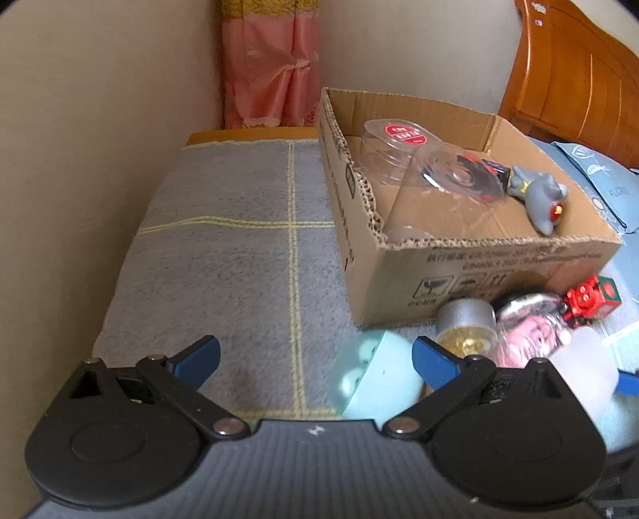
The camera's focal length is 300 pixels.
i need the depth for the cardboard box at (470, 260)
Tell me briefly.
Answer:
Looks like 13.8 cm.
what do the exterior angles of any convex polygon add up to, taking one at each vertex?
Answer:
they always add up to 360 degrees.
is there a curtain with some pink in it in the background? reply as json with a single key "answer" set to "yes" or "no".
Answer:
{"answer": "yes"}
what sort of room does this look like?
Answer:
a bedroom
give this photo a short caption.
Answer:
gripper reaching toward an open box and small items
